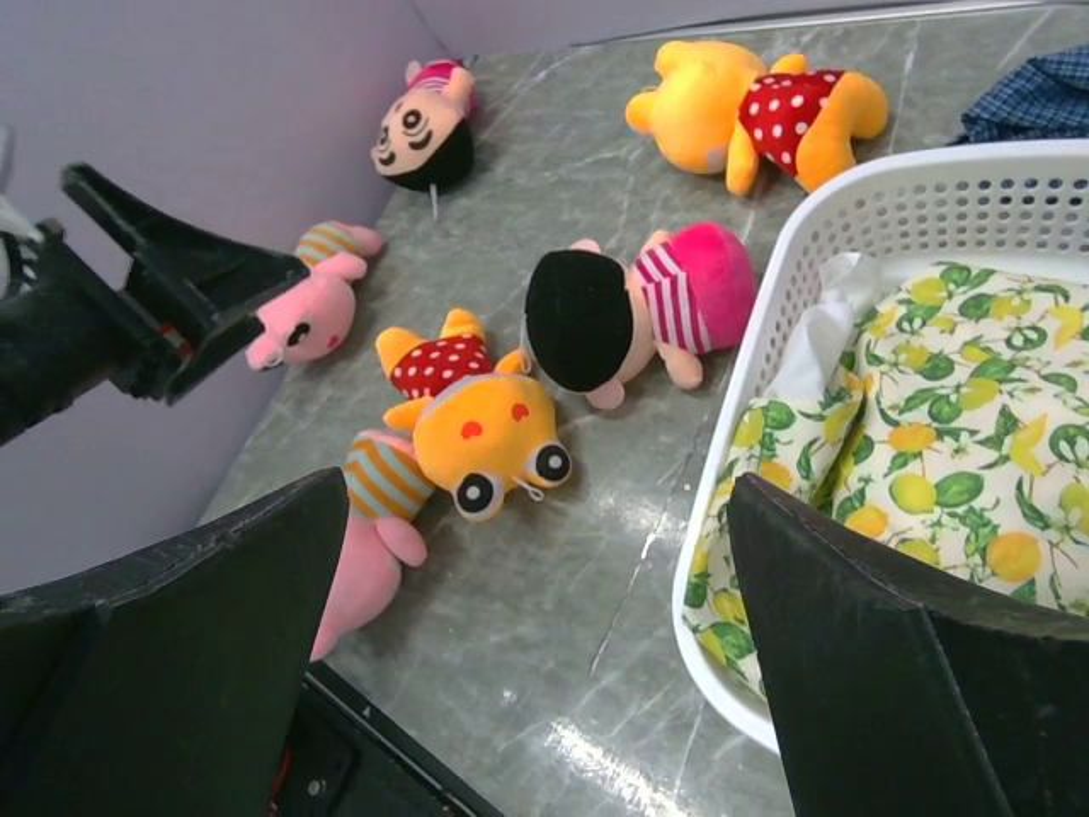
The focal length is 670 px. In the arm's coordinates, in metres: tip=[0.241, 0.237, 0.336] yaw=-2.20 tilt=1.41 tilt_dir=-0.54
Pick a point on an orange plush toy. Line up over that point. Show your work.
Orange plush toy: pixel (478, 417)
Spot straight below the gripper: (819, 670)
Offset right in the image ~ -0.193 m
Offset up in the image ~ 0.179 m
Image right, in the arm's axes = (cos(yaw), sin(yaw)) = (cos(-2.20), sin(-2.20)) = (-0.589, -0.808)
Image up, in the arm's axes = (-sin(yaw), cos(yaw)) = (0.808, -0.589)
Move = offset right * image right + offset up * image up = -0.193 * (-0.589, -0.808) + 0.179 * (0.808, -0.589) = (0.258, 0.051) m
Goal = tip + move = (0.241, 0.237) + (0.258, 0.051) = (0.499, 0.288) m
Distance to move = sqrt(0.258**2 + 0.051**2) = 0.263 m
Lined up before the move (within 0.02 m)? 0.263 >= 0.02, so no
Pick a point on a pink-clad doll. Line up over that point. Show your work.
Pink-clad doll: pixel (599, 315)
Spot straight below the gripper: (819, 670)
Offset right in the image ~ -0.095 m
Offset up in the image ~ 0.239 m
Image right, in the arm's axes = (cos(yaw), sin(yaw)) = (cos(-2.20), sin(-2.20)) = (-0.589, -0.808)
Image up, in the arm's axes = (-sin(yaw), cos(yaw)) = (0.808, -0.589)
Move = offset right * image right + offset up * image up = -0.095 * (-0.589, -0.808) + 0.239 * (0.808, -0.589) = (0.249, -0.064) m
Goal = tip + move = (0.241, 0.237) + (0.249, -0.064) = (0.490, 0.173) m
Distance to move = sqrt(0.249**2 + (-0.064)**2) = 0.257 m
Lined up before the move (within 0.02 m)? 0.257 >= 0.02, so no
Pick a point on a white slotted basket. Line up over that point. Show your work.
White slotted basket: pixel (989, 205)
Spot straight below the gripper: (819, 670)
Offset right in the image ~ 0.158 m
Offset up in the image ~ 0.250 m
Image right, in the arm's axes = (cos(yaw), sin(yaw)) = (cos(-2.20), sin(-2.20)) = (-0.589, -0.808)
Image up, in the arm's axes = (-sin(yaw), cos(yaw)) = (0.808, -0.589)
Move = offset right * image right + offset up * image up = 0.158 * (-0.589, -0.808) + 0.250 * (0.808, -0.589) = (0.109, -0.275) m
Goal = tip + move = (0.241, 0.237) + (0.109, -0.275) = (0.350, -0.038) m
Distance to move = sqrt(0.109**2 + (-0.275)**2) = 0.296 m
Lined up before the move (within 0.02 m)? 0.296 >= 0.02, so no
